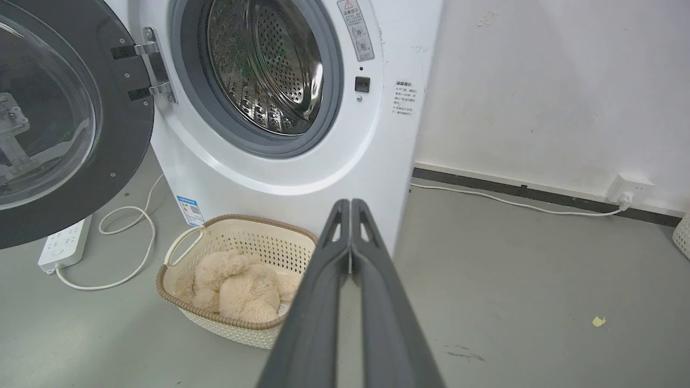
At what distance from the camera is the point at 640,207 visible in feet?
2.692

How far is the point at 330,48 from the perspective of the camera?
39.1 centimetres

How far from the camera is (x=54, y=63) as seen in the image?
1.220 feet

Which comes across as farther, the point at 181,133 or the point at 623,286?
the point at 623,286

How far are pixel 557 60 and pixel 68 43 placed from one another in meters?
1.069

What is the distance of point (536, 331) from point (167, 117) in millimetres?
943

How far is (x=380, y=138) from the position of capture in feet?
1.389

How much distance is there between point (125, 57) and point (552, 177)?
1198 millimetres

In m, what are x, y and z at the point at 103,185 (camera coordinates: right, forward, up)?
(-0.461, 0.497, 0.010)

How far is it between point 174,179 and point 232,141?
236 mm

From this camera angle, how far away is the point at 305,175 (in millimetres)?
543

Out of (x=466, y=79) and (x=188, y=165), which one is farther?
(x=466, y=79)

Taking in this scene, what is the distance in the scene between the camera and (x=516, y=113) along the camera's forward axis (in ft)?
2.688

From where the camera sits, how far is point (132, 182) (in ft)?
3.371

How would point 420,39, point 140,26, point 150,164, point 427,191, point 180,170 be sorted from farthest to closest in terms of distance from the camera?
point 150,164, point 427,191, point 180,170, point 140,26, point 420,39

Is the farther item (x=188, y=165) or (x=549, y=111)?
(x=549, y=111)

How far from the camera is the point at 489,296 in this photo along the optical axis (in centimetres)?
65.2

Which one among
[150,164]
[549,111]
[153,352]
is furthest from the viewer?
[150,164]

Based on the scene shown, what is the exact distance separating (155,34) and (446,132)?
84.1cm

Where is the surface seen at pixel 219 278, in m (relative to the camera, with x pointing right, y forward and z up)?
(-0.259, 0.553, -0.184)

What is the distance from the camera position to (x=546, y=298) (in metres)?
0.644

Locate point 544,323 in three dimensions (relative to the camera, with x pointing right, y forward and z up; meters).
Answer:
(0.464, 0.594, -0.305)

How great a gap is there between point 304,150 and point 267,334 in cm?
34.0
